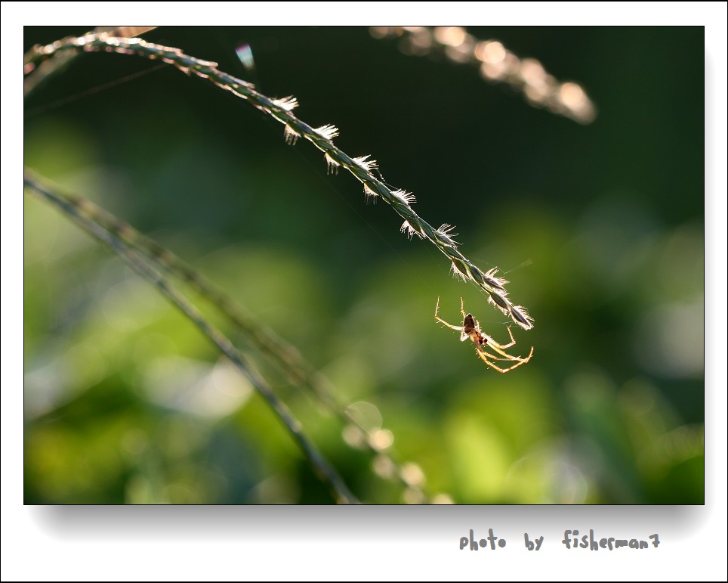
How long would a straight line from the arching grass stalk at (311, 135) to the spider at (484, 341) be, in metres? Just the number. 0.064
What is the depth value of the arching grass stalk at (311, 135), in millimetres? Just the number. 151
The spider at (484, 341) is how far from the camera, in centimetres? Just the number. 19.8
